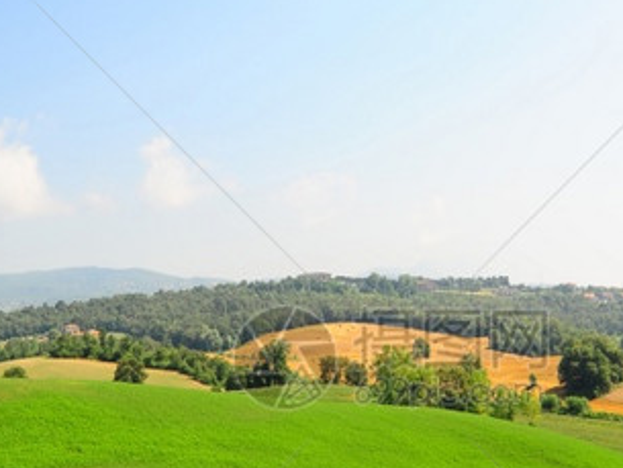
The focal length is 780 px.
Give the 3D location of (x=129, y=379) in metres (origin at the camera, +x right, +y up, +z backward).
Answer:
(-18.19, -15.38, -80.12)

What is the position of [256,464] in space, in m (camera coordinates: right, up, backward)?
(-3.05, -13.32, -43.14)

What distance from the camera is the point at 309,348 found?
6883 cm

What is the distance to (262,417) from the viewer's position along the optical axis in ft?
174

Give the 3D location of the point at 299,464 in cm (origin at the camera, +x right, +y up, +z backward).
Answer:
(-64, -1357, -4376)

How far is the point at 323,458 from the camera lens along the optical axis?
1773 inches

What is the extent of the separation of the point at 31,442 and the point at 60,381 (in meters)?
18.7

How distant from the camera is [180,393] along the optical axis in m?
59.4

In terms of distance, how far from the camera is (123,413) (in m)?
50.8

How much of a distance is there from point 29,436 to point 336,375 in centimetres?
3387

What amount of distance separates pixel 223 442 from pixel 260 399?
1543 centimetres

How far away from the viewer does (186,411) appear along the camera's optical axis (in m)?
53.1

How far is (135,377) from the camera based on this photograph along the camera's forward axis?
80.0 meters

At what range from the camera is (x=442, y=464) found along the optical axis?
153ft

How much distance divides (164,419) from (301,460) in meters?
10.8

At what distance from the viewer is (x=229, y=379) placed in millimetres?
79045
